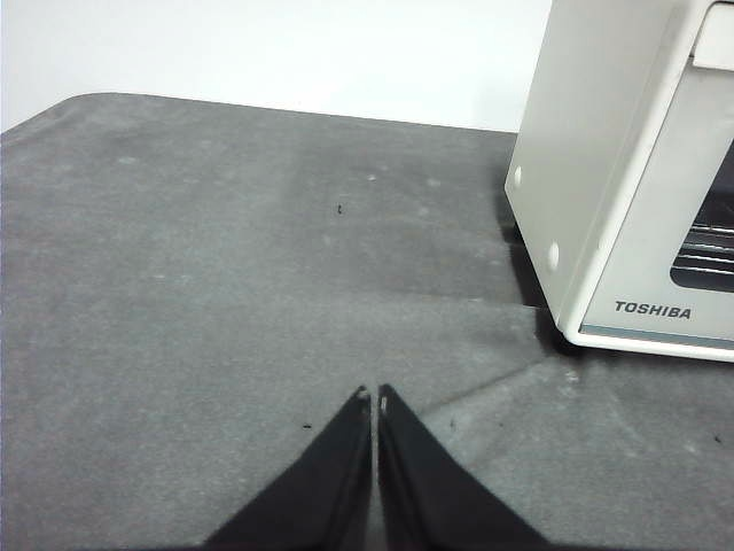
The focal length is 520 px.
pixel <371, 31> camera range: 25 inches
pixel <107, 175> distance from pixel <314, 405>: 13 inches
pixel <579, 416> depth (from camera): 11 inches
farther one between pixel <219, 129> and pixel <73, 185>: pixel <219, 129>
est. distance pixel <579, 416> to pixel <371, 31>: 21 inches
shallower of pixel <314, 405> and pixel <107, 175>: pixel <314, 405>
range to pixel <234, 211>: 17 inches
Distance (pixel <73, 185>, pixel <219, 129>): 8 inches
